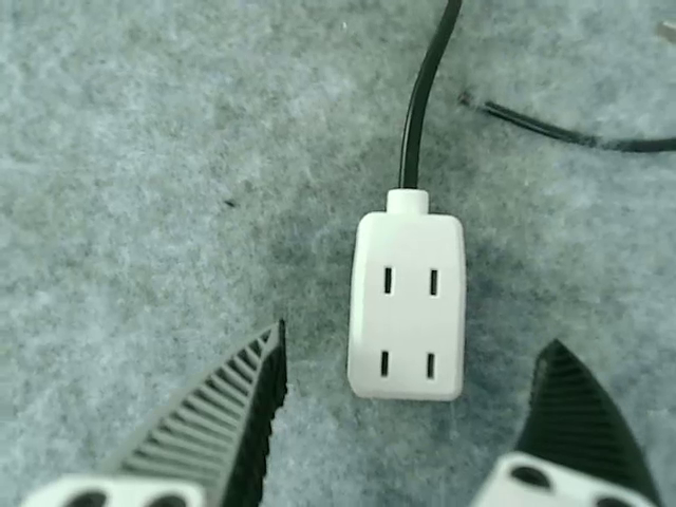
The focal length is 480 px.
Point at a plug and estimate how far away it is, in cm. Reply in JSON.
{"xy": [407, 301], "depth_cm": 11.9}
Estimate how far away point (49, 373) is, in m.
0.146
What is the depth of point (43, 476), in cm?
14.5
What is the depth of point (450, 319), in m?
0.117
